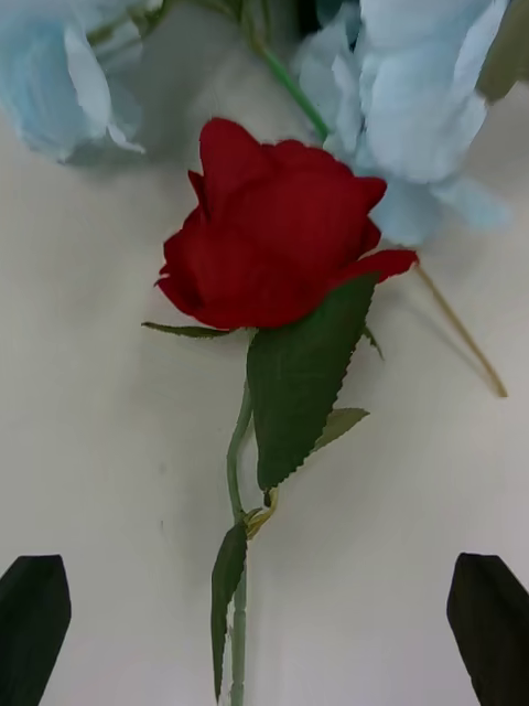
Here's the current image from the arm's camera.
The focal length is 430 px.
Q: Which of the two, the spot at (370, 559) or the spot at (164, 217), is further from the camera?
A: the spot at (370, 559)
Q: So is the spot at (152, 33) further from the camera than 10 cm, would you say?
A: yes
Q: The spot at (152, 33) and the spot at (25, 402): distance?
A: 16.5 cm
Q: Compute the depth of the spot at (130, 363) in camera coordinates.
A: 18.6 cm
